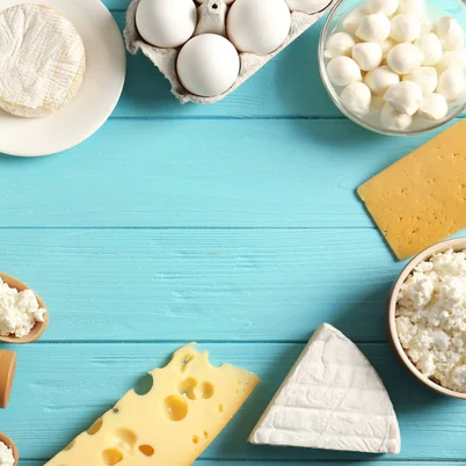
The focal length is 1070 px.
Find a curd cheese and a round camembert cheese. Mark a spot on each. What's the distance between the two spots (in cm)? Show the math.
Curd cheese: pixel (0, 305), depth ≈ 76.2 cm
Round camembert cheese: pixel (30, 60), depth ≈ 77.7 cm
Gap in the image plane ≈ 17.7 cm
Depth gap = 77.7 - 76.2 = 1.5 cm
Distance = sqrt(gap in the image plane^2 + depth gap^2) = sqrt(17.7^2 + 1.5^2) = 17.8 cm
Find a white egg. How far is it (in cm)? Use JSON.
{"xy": [208, 65], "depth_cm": 74.7}
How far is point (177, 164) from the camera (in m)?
0.806
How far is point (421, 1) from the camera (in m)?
0.785
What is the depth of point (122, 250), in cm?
80.0
